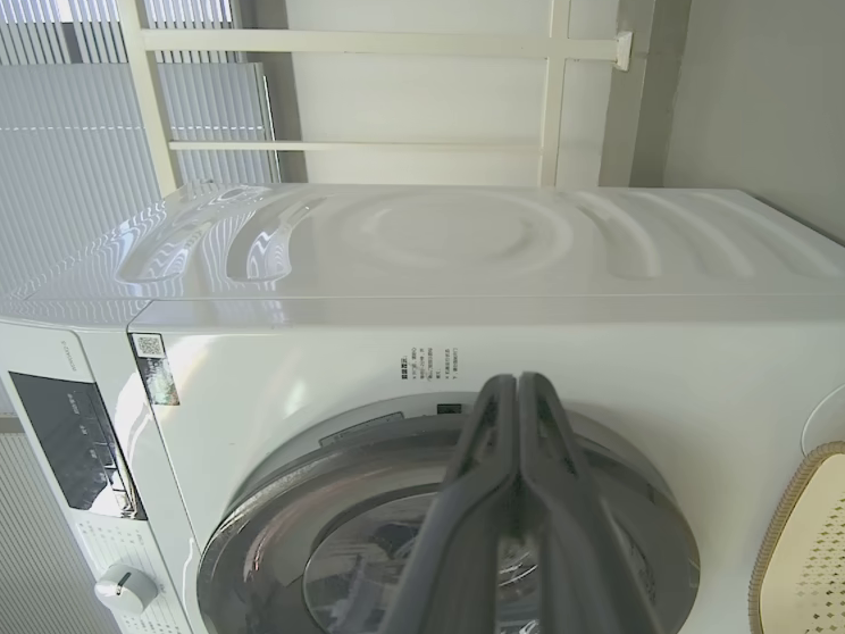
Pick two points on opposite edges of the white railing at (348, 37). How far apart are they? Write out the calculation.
Actual span ≈ 74.8 cm
Edge pixels: (125, 43), (568, 32)
Span in pixels = √((568 - 125)² + (43 - 32)²) = 443 px
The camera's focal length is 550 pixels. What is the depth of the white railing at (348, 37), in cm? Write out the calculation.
Depth = focal length · actual span / span in pixels = 550 · 74.8 / 443 = 92.9 cm
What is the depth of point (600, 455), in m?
0.412
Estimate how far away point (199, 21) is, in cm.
97.2
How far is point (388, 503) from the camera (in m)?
0.456
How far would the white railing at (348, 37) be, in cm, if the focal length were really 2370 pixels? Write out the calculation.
Depth = focal length · actual span / span in pixels = 2370 · 74.8 / 443 = 400.2 cm
